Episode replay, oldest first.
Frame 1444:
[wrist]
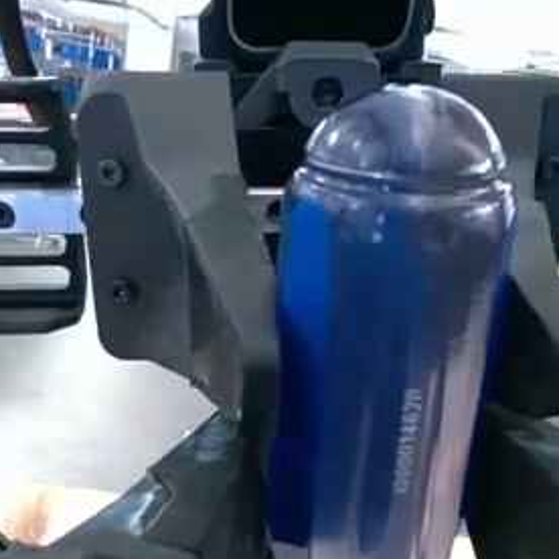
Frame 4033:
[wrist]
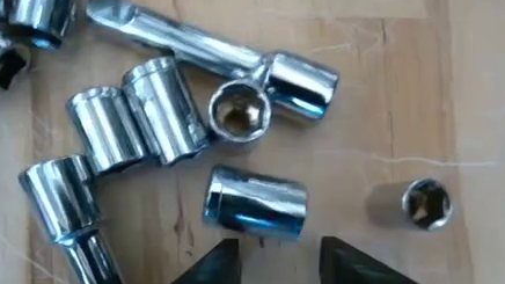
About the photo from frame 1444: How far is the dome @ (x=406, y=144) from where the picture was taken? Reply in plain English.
About 72 millimetres from the camera.
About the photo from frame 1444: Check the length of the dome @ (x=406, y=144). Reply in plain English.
Approximately 21 millimetres.
